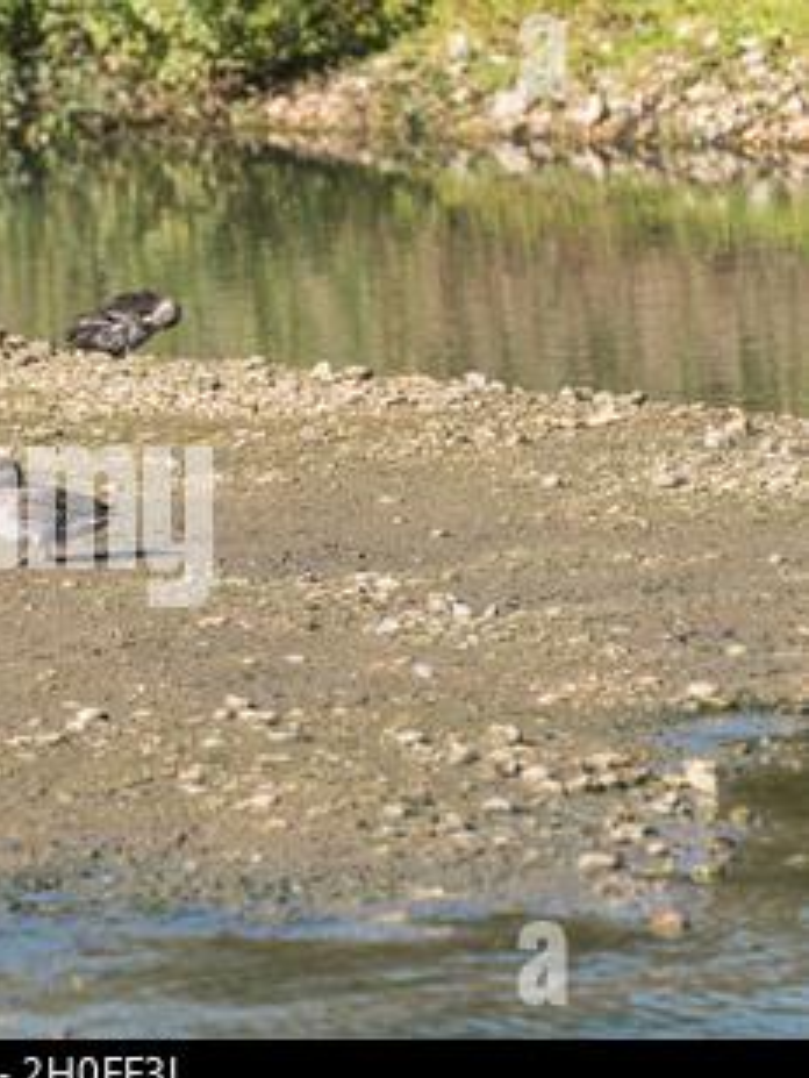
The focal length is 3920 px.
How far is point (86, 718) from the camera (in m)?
18.562
